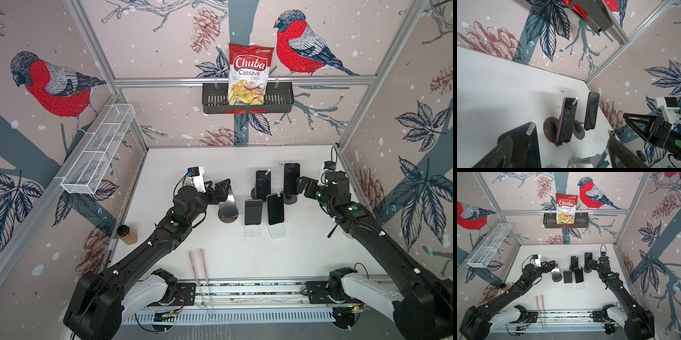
Tell me how far into the scene the purple phone seen at <567, 120> sits, measured from the camera.
[A] 0.34 metres
[B] 0.60 metres
[C] 0.11 metres
[D] 0.19 metres
[A]
I'm aiming for the purple phone seen at <567, 120>: left or right from here?
[A] left
[B] right
[B]
